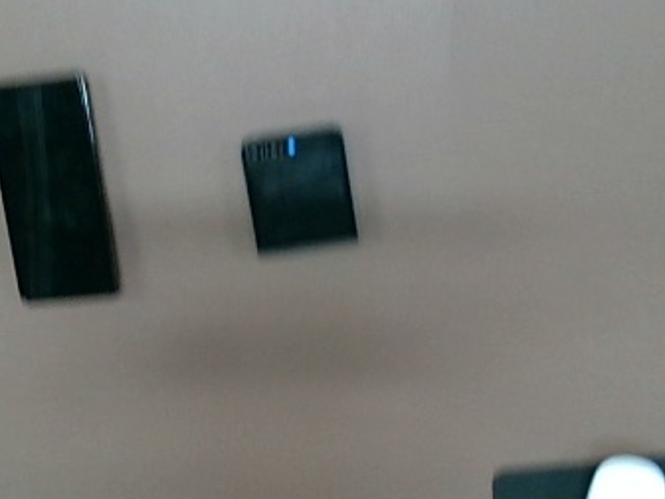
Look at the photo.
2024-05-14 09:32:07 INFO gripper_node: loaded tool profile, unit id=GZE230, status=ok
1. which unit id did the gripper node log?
GZE230
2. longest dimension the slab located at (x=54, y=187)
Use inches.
Maybe 6.1 in.
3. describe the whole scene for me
A plain beige-brown surface with a few items spread across it. There's a glossy dark item cut off at the left edge, a smaller black one with a blue mark near the upper middle, and a rounded white object against something dark in the bottom right corner. The picture is a bit blurry.
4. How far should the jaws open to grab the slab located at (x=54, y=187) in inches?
About 2.9 in.
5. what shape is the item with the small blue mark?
roughly square, rounded corners
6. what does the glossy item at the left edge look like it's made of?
glass or shiny plastic
